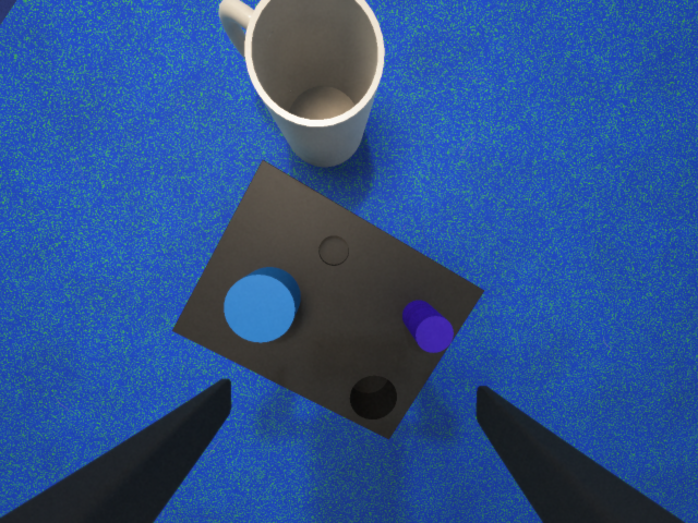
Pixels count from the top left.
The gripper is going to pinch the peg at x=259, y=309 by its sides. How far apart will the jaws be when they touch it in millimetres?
about 45 millimetres
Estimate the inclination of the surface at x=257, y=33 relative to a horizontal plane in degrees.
about 88 deg
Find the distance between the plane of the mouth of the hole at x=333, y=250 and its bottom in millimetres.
about 6 millimetres
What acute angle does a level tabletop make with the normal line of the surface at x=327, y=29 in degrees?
about 0 deg
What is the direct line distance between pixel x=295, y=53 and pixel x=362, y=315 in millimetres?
about 183 millimetres
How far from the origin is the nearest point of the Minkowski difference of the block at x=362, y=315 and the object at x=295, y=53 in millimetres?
about 19 millimetres
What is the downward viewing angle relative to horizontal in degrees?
about 82 deg
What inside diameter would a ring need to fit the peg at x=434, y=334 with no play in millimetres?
about 25 millimetres
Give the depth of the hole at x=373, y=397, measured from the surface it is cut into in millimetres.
about 37 millimetres
